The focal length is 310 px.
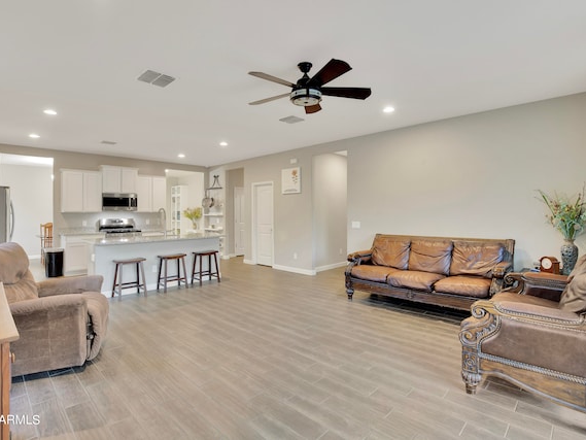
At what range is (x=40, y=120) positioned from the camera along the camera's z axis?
15.3 feet

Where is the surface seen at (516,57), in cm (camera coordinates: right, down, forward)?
(209, -152, 284)

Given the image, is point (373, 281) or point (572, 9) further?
point (373, 281)

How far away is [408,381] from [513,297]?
1272mm

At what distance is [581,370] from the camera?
1.95 metres

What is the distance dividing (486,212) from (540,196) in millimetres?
638

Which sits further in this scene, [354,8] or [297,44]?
[297,44]

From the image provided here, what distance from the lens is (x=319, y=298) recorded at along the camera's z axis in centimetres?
489

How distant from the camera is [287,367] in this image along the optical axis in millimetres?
2711

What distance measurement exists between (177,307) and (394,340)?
118 inches

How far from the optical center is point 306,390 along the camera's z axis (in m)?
2.36

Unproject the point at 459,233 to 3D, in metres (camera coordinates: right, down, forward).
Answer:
(2.54, 0.20, 4.63)

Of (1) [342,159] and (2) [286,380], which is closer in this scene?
(2) [286,380]

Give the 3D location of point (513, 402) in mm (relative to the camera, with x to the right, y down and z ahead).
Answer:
(1593, 1317, 2196)

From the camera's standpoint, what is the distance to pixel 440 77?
3273mm

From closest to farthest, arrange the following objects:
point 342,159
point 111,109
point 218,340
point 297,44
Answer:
point 297,44
point 218,340
point 111,109
point 342,159

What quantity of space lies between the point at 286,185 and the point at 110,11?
5.14m

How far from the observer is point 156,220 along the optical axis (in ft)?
27.6

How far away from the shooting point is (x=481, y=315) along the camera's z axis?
92.6 inches

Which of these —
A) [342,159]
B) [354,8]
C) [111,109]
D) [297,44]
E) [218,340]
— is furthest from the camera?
[342,159]

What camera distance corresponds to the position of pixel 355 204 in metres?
5.89

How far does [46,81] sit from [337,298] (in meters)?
4.61

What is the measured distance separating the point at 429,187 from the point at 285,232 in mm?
3434
